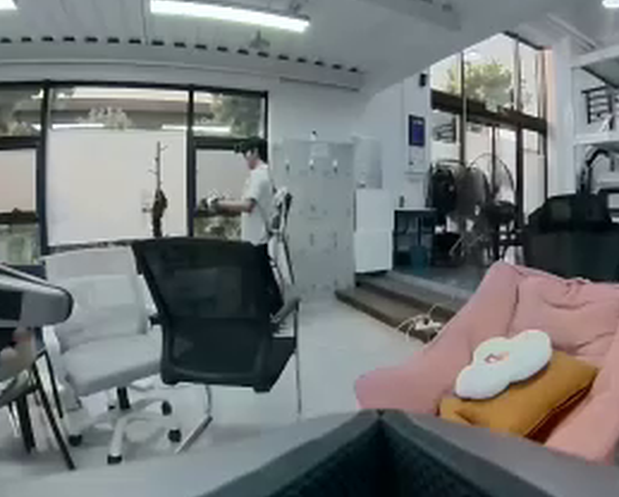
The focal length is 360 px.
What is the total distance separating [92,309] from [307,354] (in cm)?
155.3

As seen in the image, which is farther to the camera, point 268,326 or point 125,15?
point 125,15

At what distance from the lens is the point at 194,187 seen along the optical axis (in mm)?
4488

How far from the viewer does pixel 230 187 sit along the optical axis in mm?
4634

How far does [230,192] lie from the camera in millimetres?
4635

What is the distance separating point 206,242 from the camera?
4.286ft

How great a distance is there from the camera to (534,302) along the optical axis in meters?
1.037

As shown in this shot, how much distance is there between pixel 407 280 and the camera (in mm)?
4105

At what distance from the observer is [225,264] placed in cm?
132.6

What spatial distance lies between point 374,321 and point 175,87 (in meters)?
3.669

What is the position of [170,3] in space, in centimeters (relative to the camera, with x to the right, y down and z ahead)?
(-107.5, -175.0, 231.1)

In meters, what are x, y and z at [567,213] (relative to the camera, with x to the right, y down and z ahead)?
(1.221, -0.162, 1.432)

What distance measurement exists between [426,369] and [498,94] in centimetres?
659.3

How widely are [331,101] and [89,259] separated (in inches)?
148.86

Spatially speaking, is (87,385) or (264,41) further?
(264,41)

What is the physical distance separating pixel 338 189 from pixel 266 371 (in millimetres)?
3192

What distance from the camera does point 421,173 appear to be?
5203 millimetres

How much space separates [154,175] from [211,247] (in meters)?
3.466

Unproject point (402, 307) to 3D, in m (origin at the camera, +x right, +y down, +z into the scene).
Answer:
(0.899, 0.581, 3.410)

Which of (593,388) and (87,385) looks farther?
(87,385)

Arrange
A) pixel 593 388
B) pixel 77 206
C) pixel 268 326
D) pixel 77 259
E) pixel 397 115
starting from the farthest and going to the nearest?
pixel 397 115
pixel 77 206
pixel 77 259
pixel 268 326
pixel 593 388

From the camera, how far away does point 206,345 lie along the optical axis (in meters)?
1.462

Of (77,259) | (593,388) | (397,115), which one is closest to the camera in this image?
(593,388)
